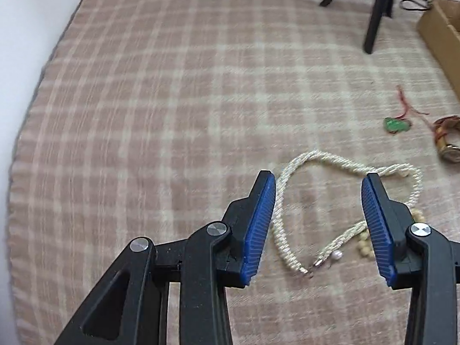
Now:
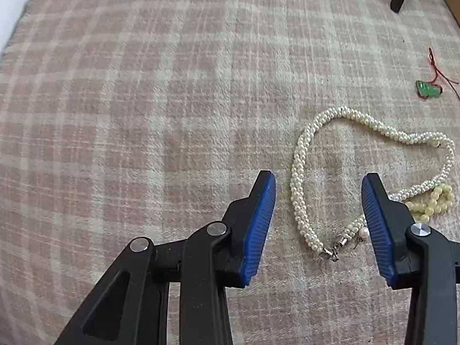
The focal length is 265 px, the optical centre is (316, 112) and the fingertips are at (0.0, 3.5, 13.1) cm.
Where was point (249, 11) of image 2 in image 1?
[234, 74]
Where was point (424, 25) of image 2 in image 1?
[395, 62]
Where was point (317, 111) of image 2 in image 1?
[293, 156]
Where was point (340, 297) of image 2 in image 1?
[319, 308]
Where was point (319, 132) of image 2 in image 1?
[294, 173]
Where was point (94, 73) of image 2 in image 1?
[111, 134]
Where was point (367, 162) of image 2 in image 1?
[337, 196]
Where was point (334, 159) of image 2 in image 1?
[308, 195]
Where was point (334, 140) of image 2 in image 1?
[307, 179]
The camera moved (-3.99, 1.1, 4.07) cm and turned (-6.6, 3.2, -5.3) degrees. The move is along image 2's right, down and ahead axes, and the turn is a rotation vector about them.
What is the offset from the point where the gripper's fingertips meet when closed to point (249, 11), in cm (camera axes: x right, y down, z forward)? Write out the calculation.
Match in image 1: (234, 74)
Lens distortion: large, but it has little effect on this depth
Corrected for the turn = (234, 74) rotated by (6.6, -3.2, 5.3) degrees = (221, 33)
Shift in x = 221 - 249 = -28 px
Pixels from centre = 221 - 316 = -95 px
Depth = (focal length × move right - pixels from centre × move ahead) / shift = (265 × (-3.99) - (-95) × 4.07) / (-28) = (-1057.35 - (-386.65)) / (-28) = -670.7 / (-28) = 24.0 cm
Right of the camera ≈ -6.5 cm
Down from the camera ≈ -9.8 cm
Offset = (right, down, depth) - fingertips = (-6.5, -9.8, 24.0) - (0.0, 3.5, 13.1) = (-6.5, -13.3, 10.9) cm
Would closing now pinch that exact spot? no
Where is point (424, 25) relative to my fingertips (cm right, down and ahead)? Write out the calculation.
Match in image 1: (395, 62)
Lens distortion: too large to triangulate
Depth ≈ 30.6 cm
Right of the camera ≈ 13.7 cm
Down from the camera ≈ -11.1 cm
Offset = (right, down, depth) - fingertips = (13.7, -11.1, 30.6) - (0.0, 3.5, 13.1) = (13.7, -14.6, 17.5) cm
Would closing now pinch that exact spot? no
